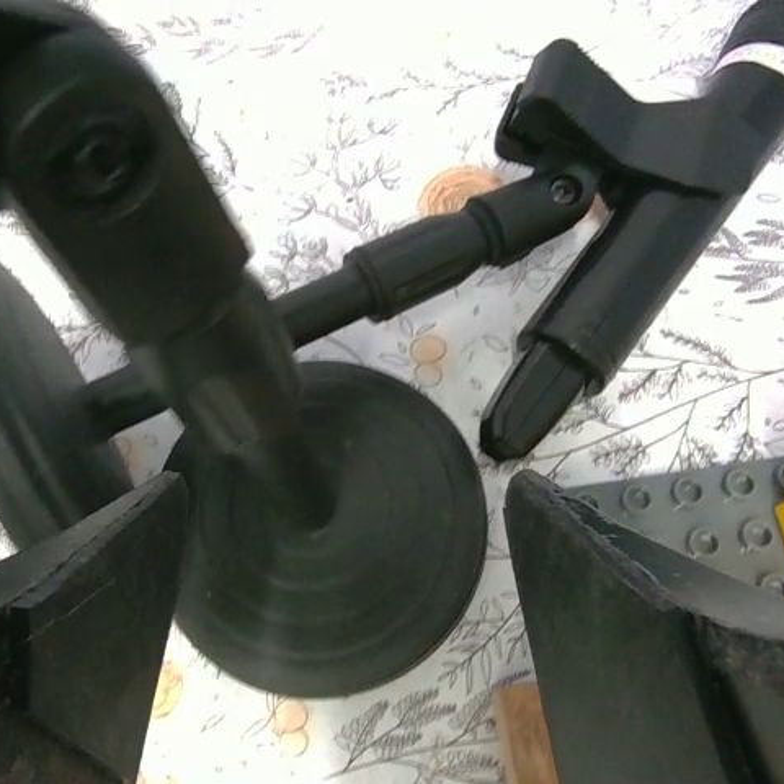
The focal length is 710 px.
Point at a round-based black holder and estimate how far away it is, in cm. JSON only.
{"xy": [320, 608], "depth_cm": 20.9}
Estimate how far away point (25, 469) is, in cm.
14.6
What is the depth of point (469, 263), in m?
0.219
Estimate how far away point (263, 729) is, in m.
0.213
